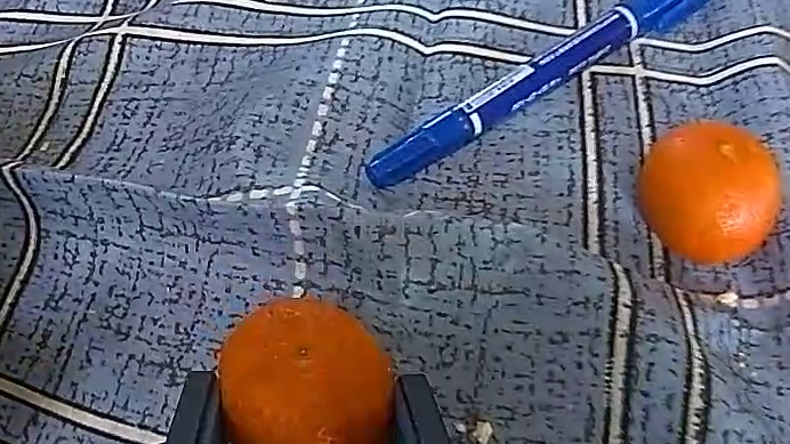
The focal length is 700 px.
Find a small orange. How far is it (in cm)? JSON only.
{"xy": [306, 382], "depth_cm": 10.8}
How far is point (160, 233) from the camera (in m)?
0.16
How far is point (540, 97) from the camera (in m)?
0.18
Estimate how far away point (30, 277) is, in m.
0.17
